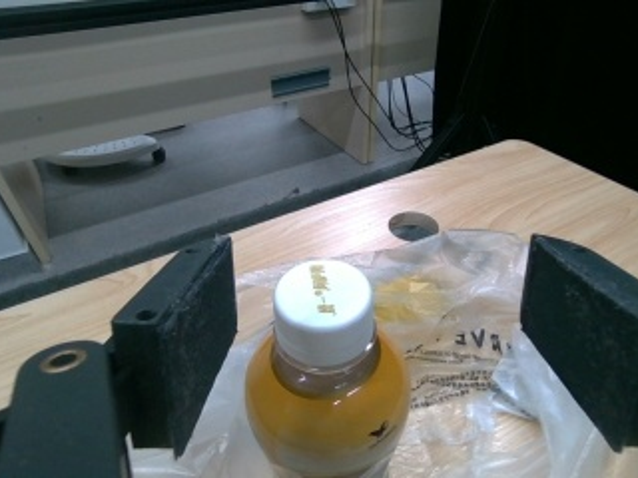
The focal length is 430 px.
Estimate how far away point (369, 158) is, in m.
1.76
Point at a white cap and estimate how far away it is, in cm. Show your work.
Pixel: (323, 325)
Opposite edges: (323, 261), (323, 365)
Span in the image = 365 - 261 = 104 px
Actual span: about 3.1 cm
Depth = focal length * actual span / span in the image = 430 * 3.1 / 104 = 12.8 cm
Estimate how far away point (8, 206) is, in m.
1.17
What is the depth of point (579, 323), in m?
0.08
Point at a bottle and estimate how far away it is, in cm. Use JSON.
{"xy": [327, 385], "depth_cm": 13.0}
